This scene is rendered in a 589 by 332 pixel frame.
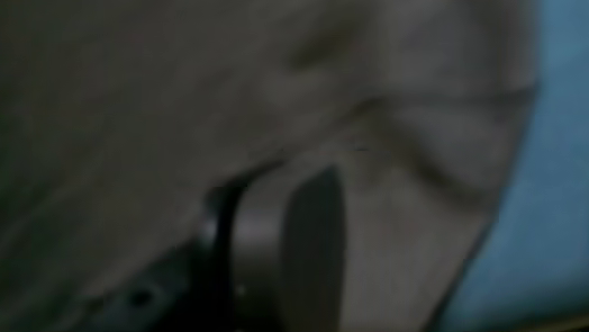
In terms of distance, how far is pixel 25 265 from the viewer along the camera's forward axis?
409 millimetres

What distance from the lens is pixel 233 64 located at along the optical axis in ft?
1.04

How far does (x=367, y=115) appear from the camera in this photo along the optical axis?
250 millimetres

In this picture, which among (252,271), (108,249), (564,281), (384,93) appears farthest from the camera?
(108,249)

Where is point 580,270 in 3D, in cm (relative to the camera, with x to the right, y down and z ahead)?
(9.4, 3.4, 18.8)

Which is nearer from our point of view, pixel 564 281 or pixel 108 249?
pixel 564 281

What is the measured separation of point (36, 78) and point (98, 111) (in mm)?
73

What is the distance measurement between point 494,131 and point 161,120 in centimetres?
18.9

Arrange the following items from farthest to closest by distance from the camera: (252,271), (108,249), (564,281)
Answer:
(108,249), (564,281), (252,271)

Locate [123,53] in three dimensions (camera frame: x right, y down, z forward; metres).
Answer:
(-0.088, -0.059, 0.382)

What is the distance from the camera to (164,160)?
33.8 centimetres

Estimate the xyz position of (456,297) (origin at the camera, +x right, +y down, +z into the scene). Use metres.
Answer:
(0.058, 0.047, 0.214)

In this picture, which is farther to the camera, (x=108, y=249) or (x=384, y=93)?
(x=108, y=249)

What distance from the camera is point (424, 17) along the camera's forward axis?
0.24 meters

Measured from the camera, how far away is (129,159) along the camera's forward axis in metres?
0.36

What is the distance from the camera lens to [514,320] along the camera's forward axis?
20.2 cm

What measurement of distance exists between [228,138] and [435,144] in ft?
0.37

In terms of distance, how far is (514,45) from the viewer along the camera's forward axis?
0.22m

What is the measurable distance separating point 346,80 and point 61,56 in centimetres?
22.6

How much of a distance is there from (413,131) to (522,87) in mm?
44

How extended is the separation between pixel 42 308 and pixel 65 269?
0.03m

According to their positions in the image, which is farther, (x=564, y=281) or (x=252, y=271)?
(x=564, y=281)

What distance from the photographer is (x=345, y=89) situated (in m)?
0.26
